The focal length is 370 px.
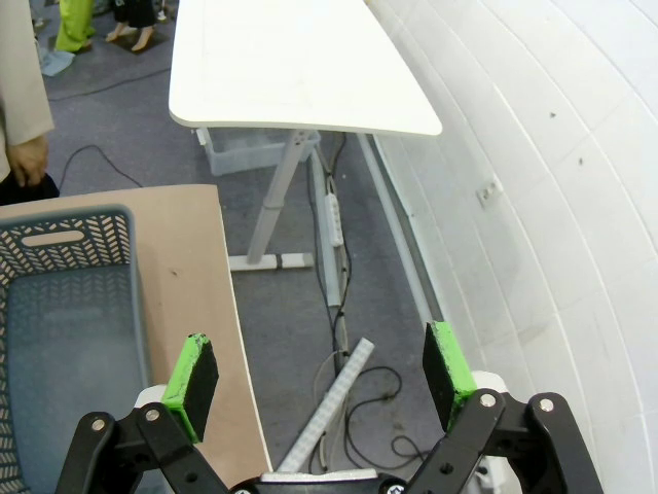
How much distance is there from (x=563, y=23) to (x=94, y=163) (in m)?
1.92

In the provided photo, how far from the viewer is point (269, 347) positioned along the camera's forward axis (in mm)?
1360

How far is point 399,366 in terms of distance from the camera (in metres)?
1.47

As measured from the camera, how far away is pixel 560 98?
3.027ft

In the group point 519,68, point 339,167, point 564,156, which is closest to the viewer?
point 564,156

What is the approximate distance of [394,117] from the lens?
76.1 centimetres

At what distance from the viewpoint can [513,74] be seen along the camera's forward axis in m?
1.07

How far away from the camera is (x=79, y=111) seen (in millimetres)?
1518

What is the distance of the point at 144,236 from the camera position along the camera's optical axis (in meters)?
0.47

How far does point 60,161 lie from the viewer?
53.78 inches

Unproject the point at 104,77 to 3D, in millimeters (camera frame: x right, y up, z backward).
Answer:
(-1272, 1009, -1670)

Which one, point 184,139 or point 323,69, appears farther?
point 184,139

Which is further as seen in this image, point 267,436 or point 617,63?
point 267,436

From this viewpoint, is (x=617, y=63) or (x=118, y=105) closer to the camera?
(x=617, y=63)

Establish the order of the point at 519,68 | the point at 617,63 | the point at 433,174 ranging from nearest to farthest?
the point at 617,63, the point at 519,68, the point at 433,174

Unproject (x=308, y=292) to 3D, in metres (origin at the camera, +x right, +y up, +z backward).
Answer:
(-0.083, -0.147, -1.512)

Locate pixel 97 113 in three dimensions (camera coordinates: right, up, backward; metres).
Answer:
(-1.184, 0.727, -1.550)

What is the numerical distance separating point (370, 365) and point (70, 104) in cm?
197.2

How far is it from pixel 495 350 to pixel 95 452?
1.45 metres

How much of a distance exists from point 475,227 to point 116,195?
124.9 centimetres

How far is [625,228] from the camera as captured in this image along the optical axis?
79.2 centimetres

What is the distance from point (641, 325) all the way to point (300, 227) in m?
1.35

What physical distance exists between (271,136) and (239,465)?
1557 mm
